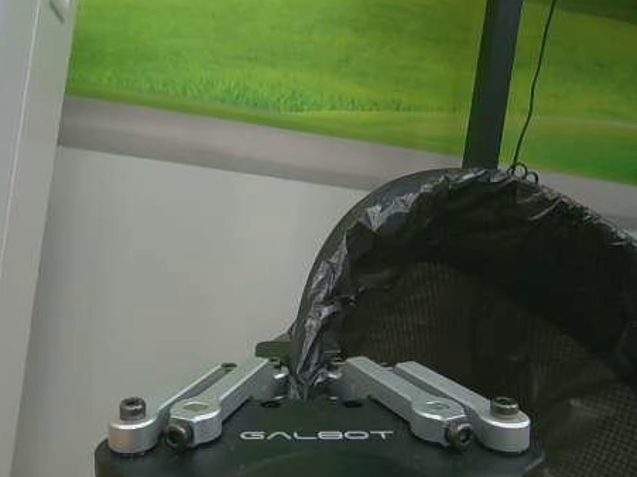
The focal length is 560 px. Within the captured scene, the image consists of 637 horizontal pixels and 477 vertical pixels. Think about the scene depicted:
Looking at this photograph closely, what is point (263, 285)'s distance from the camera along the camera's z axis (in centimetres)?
97.1

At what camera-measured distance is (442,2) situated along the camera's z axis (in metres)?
1.01

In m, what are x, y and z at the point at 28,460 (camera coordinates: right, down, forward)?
(-0.492, 0.379, 0.909)

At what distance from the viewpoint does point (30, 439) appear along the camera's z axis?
2.977 feet

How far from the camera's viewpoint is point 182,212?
0.94 m

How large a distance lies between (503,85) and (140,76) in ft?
1.93

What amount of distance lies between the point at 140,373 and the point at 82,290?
0.17 meters

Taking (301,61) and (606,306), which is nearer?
(606,306)

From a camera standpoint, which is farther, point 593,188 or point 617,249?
point 593,188

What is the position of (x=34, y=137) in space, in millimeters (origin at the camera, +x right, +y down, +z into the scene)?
(-302, -107, 564)

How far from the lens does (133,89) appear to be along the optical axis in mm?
907

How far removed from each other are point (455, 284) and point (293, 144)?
2.314 ft

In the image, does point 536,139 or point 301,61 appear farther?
point 536,139

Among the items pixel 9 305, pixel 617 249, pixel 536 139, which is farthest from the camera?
pixel 536 139

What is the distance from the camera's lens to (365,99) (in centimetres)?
98.8

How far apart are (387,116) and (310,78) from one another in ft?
0.51

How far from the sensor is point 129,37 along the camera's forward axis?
35.43 inches

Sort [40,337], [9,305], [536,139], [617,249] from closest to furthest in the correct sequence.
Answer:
[617,249] < [9,305] < [40,337] < [536,139]

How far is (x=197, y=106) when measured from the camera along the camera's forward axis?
3.051 feet

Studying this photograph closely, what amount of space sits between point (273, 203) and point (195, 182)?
0.455 feet

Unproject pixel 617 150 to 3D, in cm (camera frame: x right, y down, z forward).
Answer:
(56.2, -16.7, 109.2)

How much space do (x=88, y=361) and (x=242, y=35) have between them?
0.62 meters

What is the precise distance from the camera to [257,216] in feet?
3.16
